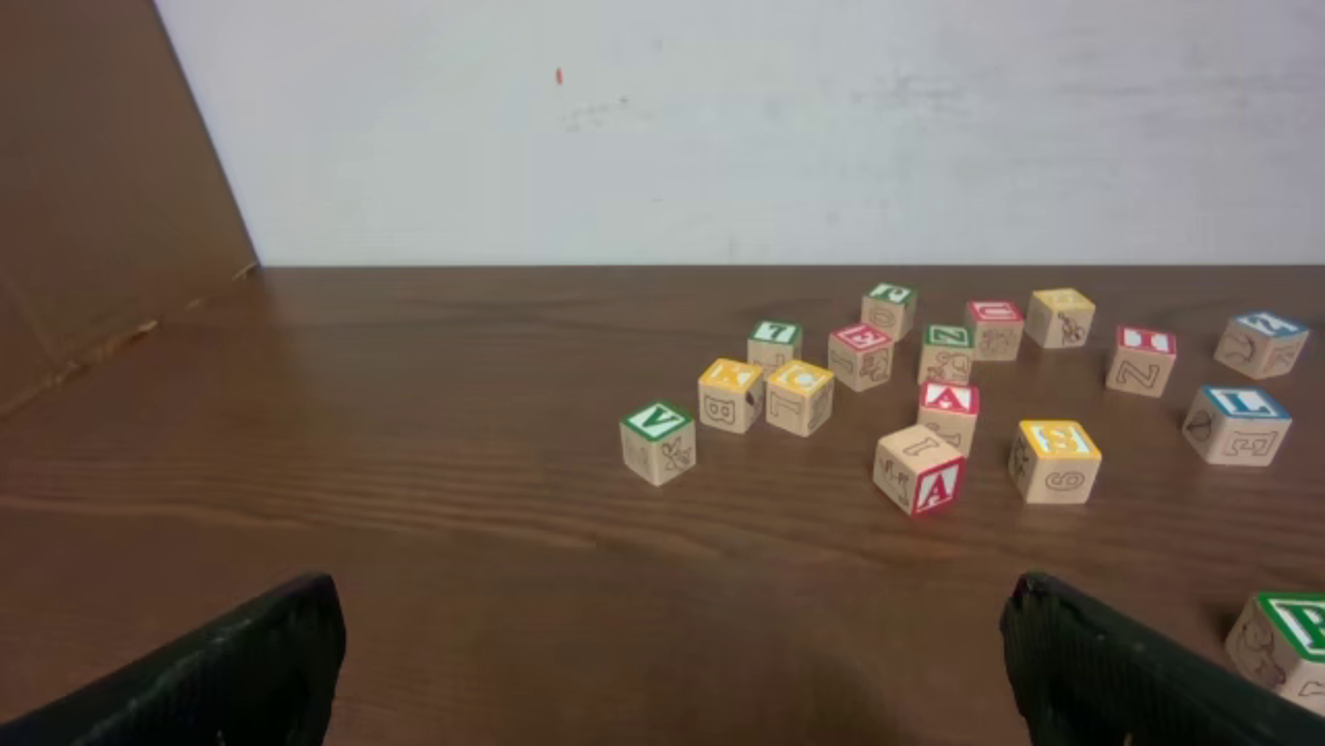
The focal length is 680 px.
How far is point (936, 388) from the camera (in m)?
0.374
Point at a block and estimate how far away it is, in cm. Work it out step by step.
Position in the image: (1234, 425)
Endpoints: (1235, 465), (1238, 388)
Span in pixels = √((1238 - 1235)² + (465 - 388)²) = 77 px
Actual span ≈ 4.0 cm
Distance = focal length × actual span / span in pixels = 680 × 4.0 / 77 = 35.3 cm
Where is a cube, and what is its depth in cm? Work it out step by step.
Position in the image: (918, 463)
Endpoints: (887, 437), (951, 501)
Span in pixels = √((951 - 887)² + (501 - 437)²) = 91 px
Actual span ≈ 4.5 cm
Distance = focal length × actual span / span in pixels = 680 × 4.5 / 91 = 33.6 cm
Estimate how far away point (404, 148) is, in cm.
60.9
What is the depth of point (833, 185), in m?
0.572
